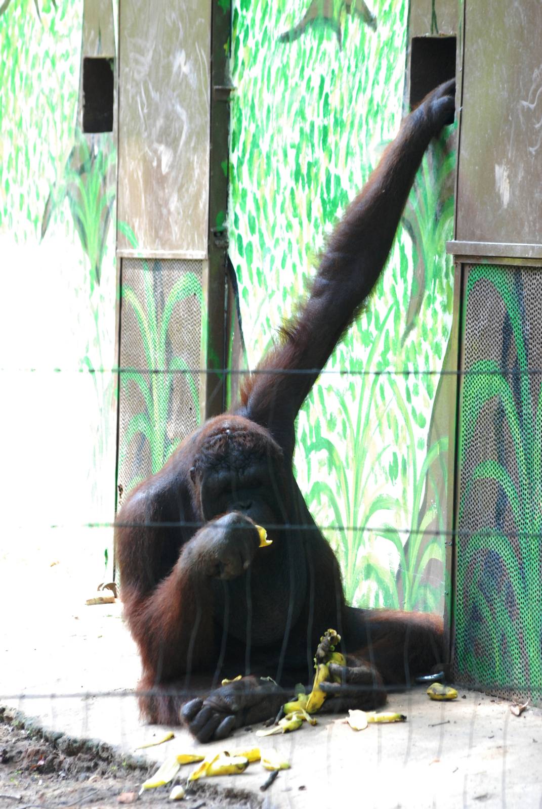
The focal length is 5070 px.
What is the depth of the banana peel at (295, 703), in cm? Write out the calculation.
Edges: (284, 715), (308, 696)
Real size ≈ 6.9 cm
Apparent size = sqrt((308 - 284)^2 + (715 - 696)^2) = 31 px
Distance = focal length * real size / apparent size = 5070 * 6.9 / 31 = 1128.5 cm
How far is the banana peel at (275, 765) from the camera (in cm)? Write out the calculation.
Edges: (260, 763), (290, 765)
Real size ≈ 6.5 cm
Apparent size = sqrt((290 - 260)^2 + (765 - 763)^2) = 30 px
Distance = focal length * real size / apparent size = 5070 * 6.5 / 30 = 1098.5 cm
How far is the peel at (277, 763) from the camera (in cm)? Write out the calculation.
Edges: (260, 763), (290, 763)
Real size ≈ 6.5 cm
Apparent size = 290 - 260 = 30 px
Distance = focal length * real size / apparent size = 5070 * 6.5 / 30 = 1098.5 cm
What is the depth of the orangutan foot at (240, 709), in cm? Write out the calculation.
Edges: (184, 726), (280, 687)
Real size ≈ 22.8 cm
Apparent size = sqrt((280 - 184)^2 + (726 - 687)^2) = 104 px
Distance = focal length * real size / apparent size = 5070 * 22.8 / 104 = 1111.5 cm
